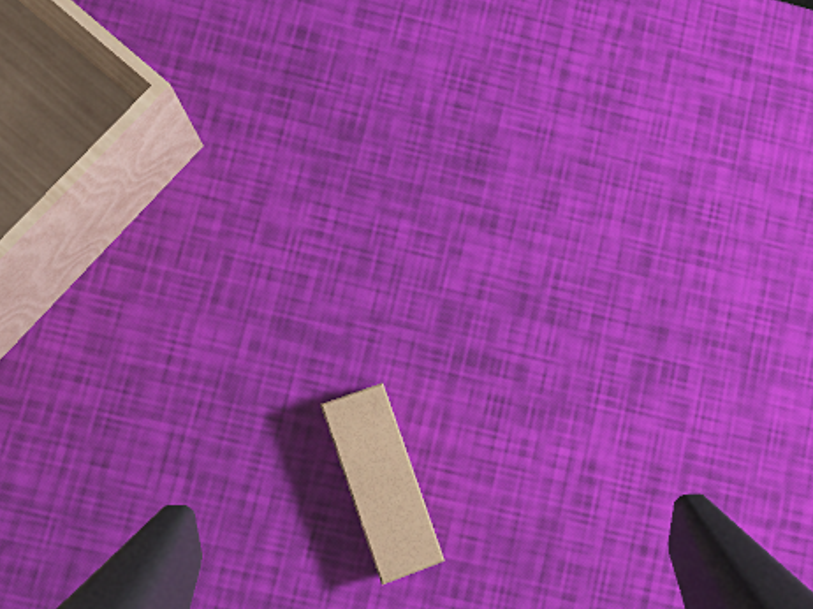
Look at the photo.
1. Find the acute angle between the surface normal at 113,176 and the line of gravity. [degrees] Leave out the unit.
90
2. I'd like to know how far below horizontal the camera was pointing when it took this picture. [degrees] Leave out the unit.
81
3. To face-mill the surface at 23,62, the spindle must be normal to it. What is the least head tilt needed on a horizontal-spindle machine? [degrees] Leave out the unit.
90
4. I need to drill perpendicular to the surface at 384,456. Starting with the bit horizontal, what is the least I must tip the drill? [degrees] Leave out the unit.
90
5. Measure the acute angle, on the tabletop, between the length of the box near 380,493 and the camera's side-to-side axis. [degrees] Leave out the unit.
71
